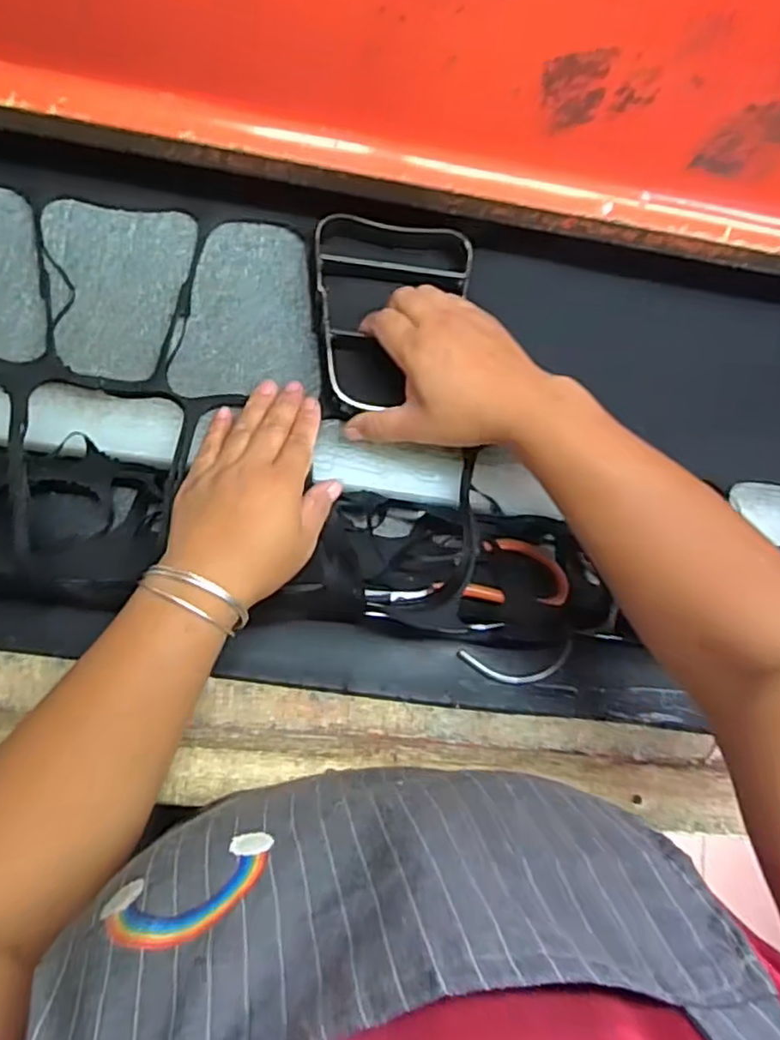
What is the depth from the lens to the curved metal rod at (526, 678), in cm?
47.4
